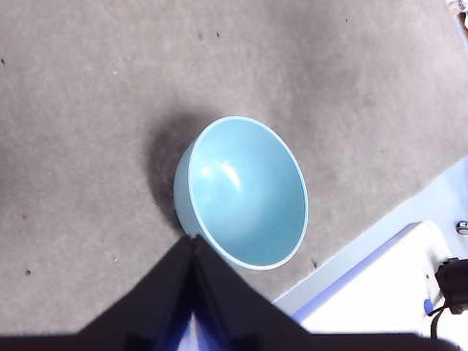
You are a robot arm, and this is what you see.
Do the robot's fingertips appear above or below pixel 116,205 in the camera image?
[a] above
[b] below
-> [b] below
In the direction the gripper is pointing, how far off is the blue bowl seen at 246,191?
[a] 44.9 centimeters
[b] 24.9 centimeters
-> [b] 24.9 centimeters
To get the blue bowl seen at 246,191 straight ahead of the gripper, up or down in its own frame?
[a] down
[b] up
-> [a] down
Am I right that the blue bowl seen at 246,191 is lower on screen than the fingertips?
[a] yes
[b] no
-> [b] no
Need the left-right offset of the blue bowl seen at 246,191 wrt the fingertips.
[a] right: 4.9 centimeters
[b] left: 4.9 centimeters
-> [a] right: 4.9 centimeters
